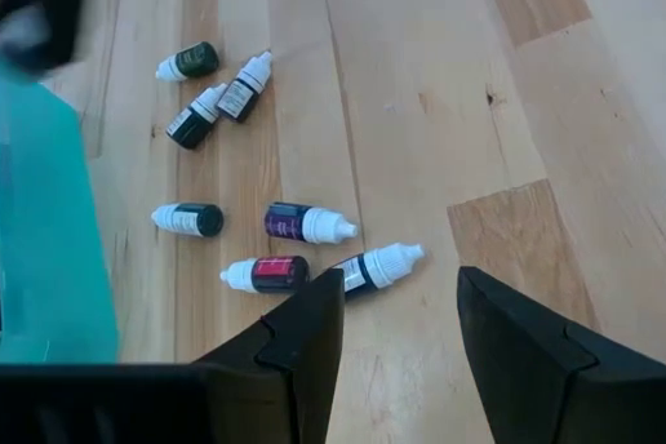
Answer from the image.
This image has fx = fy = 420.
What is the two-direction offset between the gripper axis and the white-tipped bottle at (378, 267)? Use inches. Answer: 0.2 in to the left, 1.1 in down.
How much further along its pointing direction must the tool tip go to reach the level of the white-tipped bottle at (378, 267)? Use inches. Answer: Approx. 2.7 in.
